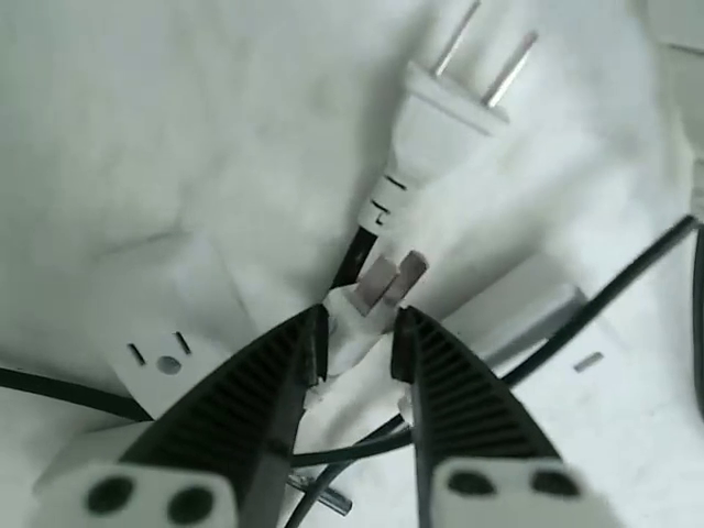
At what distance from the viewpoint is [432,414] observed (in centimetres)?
9.5

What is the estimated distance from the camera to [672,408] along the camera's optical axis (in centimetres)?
15.3

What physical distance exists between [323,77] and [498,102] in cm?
4.1

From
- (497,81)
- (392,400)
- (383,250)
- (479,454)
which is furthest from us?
(392,400)

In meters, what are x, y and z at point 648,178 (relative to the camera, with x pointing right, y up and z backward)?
(0.075, 0.019, -0.124)

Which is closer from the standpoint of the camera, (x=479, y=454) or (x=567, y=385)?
(x=479, y=454)

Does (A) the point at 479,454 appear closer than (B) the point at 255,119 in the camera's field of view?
Yes

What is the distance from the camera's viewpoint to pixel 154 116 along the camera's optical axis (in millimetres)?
119

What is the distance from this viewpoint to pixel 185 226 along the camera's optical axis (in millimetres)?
133

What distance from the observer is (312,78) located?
0.374 feet

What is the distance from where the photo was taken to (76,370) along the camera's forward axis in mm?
157

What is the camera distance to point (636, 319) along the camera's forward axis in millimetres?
140

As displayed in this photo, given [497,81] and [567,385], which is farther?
[567,385]

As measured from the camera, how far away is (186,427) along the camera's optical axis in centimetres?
9.2

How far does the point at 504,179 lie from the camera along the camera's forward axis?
12.6 cm

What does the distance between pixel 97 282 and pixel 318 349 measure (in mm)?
66

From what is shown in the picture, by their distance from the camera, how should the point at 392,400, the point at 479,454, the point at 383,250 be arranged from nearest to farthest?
the point at 479,454
the point at 383,250
the point at 392,400

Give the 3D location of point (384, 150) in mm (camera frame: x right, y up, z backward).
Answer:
(9, 26, -121)

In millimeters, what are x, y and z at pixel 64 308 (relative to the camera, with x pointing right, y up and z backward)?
(-83, -15, -147)

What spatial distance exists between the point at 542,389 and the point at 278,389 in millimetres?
87

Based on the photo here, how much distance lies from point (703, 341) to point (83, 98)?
17.5 centimetres

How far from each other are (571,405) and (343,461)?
2.79 inches
